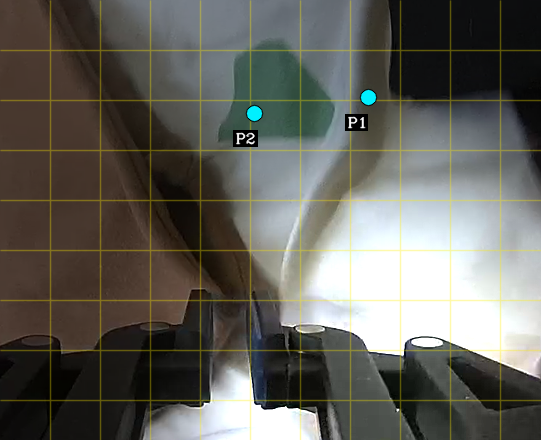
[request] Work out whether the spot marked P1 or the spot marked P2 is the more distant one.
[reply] spot marked P2
